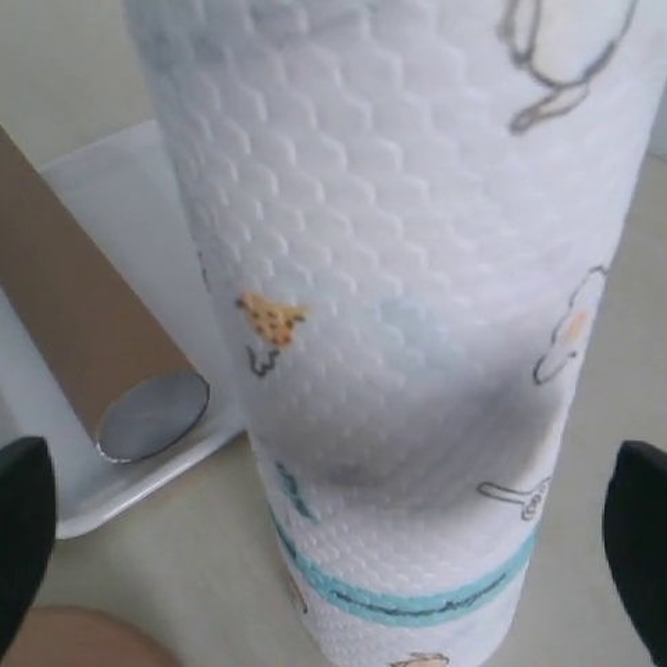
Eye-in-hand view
In this camera frame, is the paper towel roll @ (407,173) above or below where the gripper is pointing, i.e. should it move up or down?
Up.
Which direction and how far sideways to align the fingertips with the white tray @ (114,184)? No need to be exact.
Left 14 cm.
How far must I push the gripper forward so the fingertips line up with the cardboard tube @ (134,388)? No need to be exact.
14 cm.
Determine the axial distance between the fingertips and the white tray. No need to be exact.
35 cm.
Sideways move to line up with the paper towel roll @ (407,173), please. No need to be exact.
Right 1 cm.
Is the robot's tool lined up with the cardboard tube @ (134,388), allowing 5 cm of error?
No.
